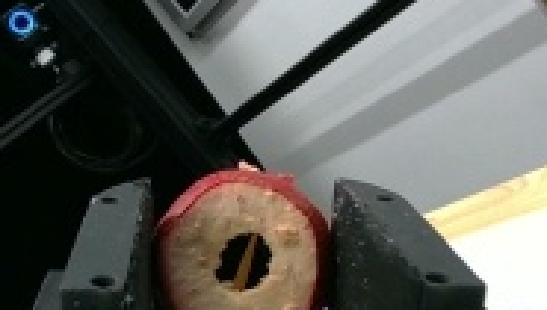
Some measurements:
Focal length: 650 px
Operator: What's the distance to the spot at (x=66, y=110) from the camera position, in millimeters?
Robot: 1469
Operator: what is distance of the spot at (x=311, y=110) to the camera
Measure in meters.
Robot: 1.713
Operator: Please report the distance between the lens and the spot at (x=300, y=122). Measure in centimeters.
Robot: 174.6
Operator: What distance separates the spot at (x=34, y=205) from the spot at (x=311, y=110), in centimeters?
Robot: 75.0
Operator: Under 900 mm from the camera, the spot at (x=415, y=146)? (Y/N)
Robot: N
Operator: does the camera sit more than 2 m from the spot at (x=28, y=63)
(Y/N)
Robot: N
